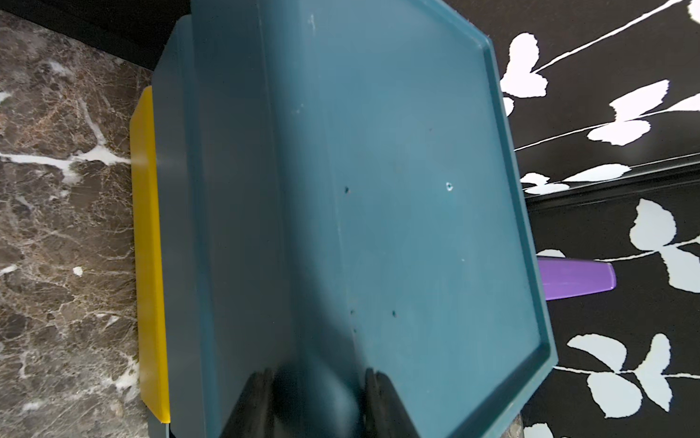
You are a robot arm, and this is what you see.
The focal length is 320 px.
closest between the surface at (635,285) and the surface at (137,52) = the surface at (137,52)
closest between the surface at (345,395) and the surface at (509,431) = the surface at (345,395)
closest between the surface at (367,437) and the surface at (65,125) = the surface at (367,437)
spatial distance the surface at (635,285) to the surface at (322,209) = 31.5 inches
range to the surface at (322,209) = 3.4 inches
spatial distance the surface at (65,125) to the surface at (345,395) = 11.0 inches
